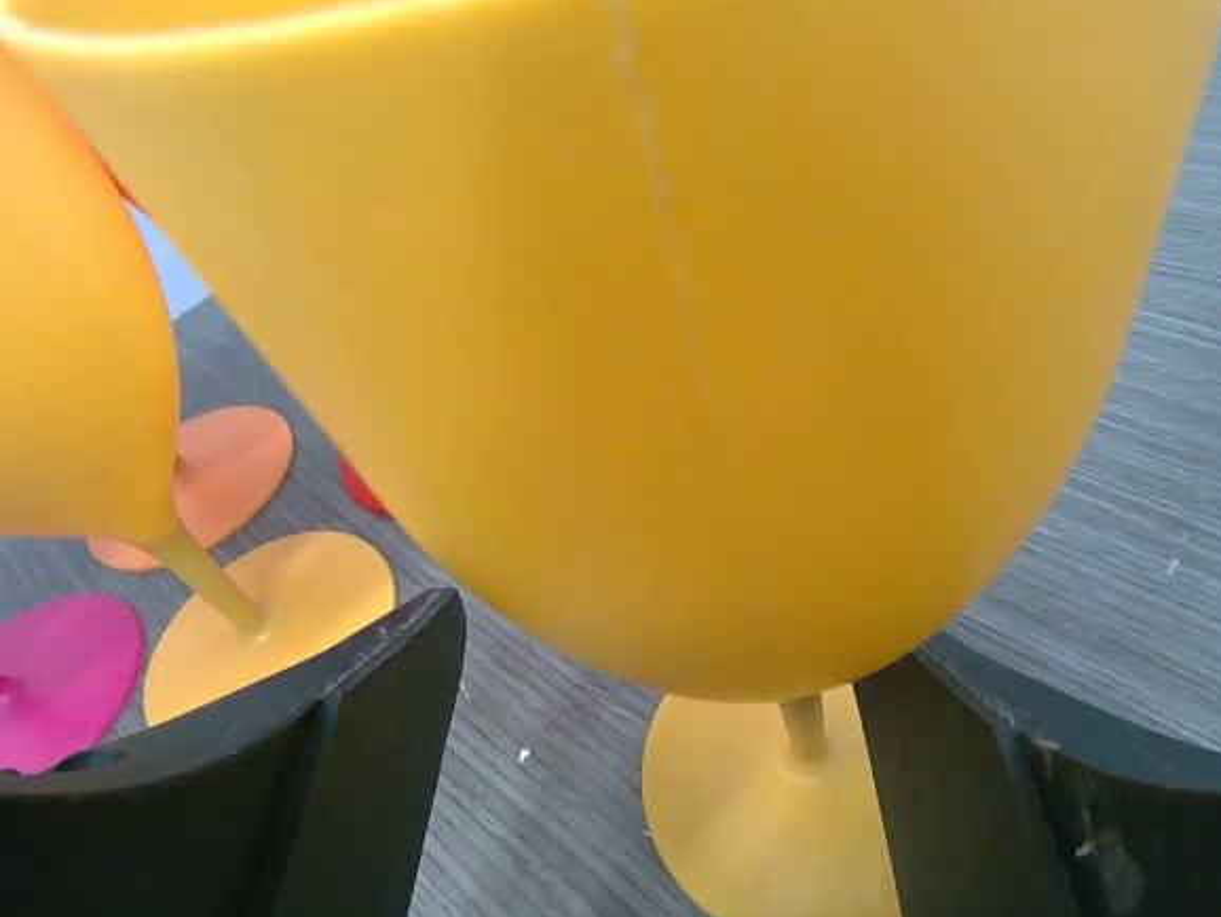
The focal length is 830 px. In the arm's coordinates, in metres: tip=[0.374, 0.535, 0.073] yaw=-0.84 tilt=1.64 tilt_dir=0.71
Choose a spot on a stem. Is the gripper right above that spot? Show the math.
Stem: pixel (180, 552)
Where the gripper would land: (700, 740)
Gap right in the image ≈ -0.117 m
Gap up in the image ≈ 0.039 m
Image right, in the arm's axes = (cos(yaw), sin(yaw)) = (cos(-0.84), sin(-0.84)) = (0.667, -0.745)
Image up, in the arm's axes = (-sin(yaw), cos(yaw)) = (0.745, 0.667)
Move = gap right · image right + gap up · image up = -0.117 · (0.667, -0.745) + 0.039 · (0.745, 0.667) = (-0.049, 0.113) m
New position = tip + move = (0.374, 0.535) + (-0.049, 0.113) = (0.325, 0.648) m
Distance to move = √((-0.049)² + 0.113²) = 0.123 m
Lined up (within 0.02 m)? 0.123 ≥ 0.02, so no
